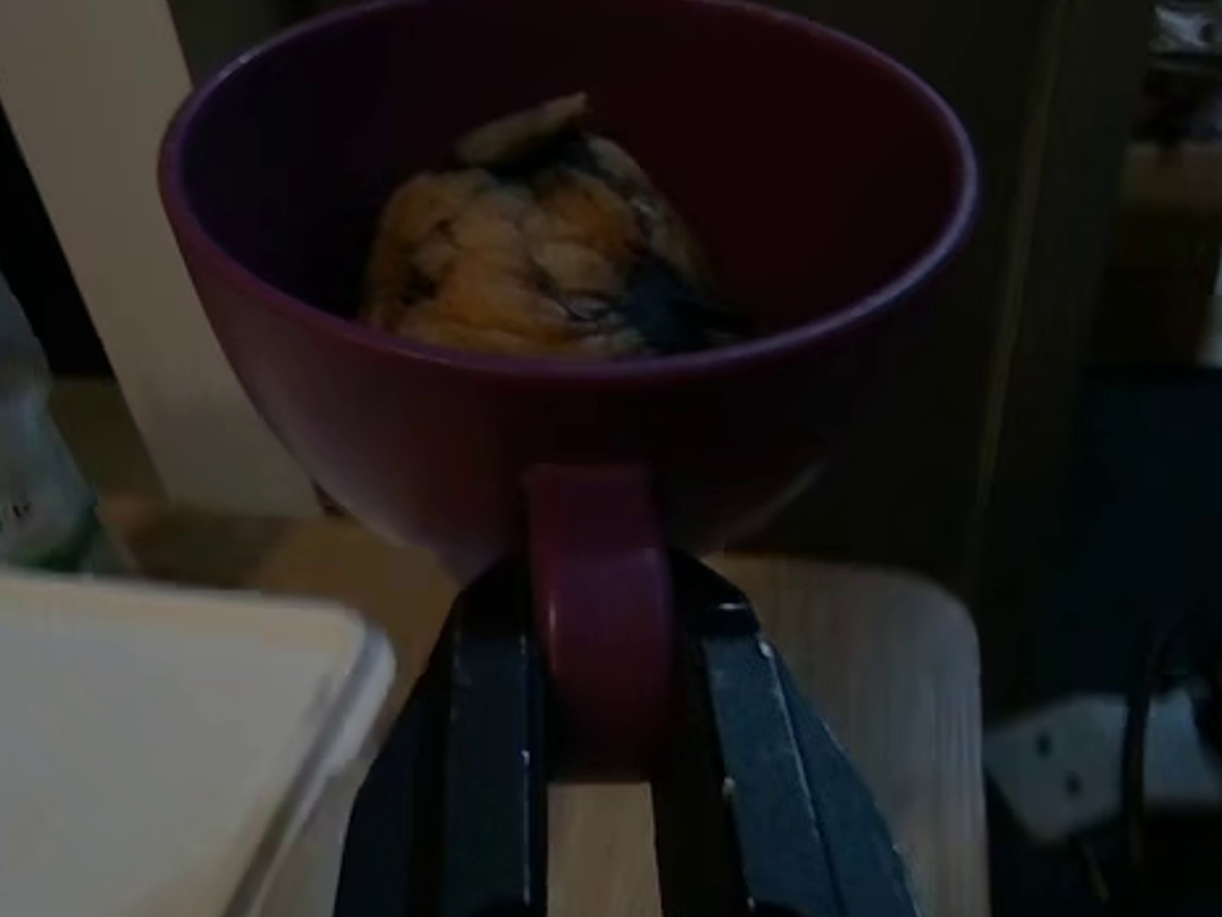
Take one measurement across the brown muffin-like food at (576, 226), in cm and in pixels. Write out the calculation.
Physical size ≈ 4.6 cm
Opposite edges: (380, 226), (686, 226)
Size in pixels = 686 − 380 = 306 px
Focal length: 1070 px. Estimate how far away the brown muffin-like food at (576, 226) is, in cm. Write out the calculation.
Depth = focal length × physical size / size in pixels = 1070 × 4.6 / 306 = 16.1 cm
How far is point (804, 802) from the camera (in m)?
0.073
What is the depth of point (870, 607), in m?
0.344
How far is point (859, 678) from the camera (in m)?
0.321
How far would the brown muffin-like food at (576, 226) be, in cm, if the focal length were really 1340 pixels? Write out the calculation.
Depth = focal length × physical size / size in pixels = 1340 × 4.6 / 306 = 20.1 cm
